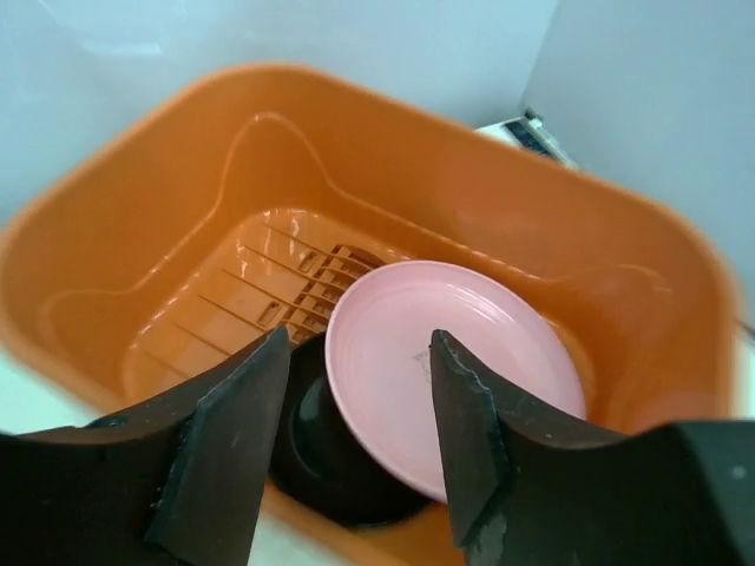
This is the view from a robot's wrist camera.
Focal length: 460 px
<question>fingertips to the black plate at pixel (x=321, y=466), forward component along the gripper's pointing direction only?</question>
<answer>The black plate at pixel (x=321, y=466) is 24 millimetres ahead.</answer>
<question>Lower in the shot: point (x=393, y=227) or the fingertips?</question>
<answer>In the shot, the fingertips appear lower than point (x=393, y=227).</answer>
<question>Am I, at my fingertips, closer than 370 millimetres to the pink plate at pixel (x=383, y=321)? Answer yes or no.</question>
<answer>yes</answer>
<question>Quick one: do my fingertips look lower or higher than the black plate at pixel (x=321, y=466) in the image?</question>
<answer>In the image, the fingertips appear higher than the black plate at pixel (x=321, y=466).</answer>
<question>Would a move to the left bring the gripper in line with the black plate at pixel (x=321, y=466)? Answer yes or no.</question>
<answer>yes</answer>
